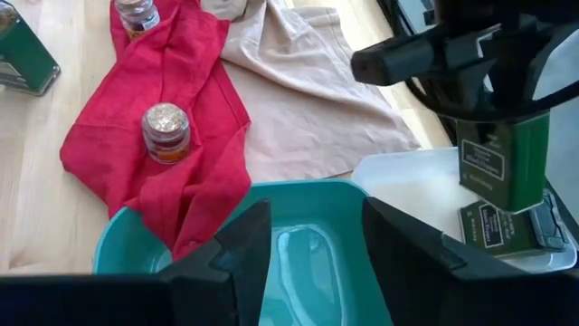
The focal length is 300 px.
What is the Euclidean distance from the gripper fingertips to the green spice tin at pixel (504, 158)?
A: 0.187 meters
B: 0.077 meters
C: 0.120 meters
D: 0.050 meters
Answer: A: 0.187 meters
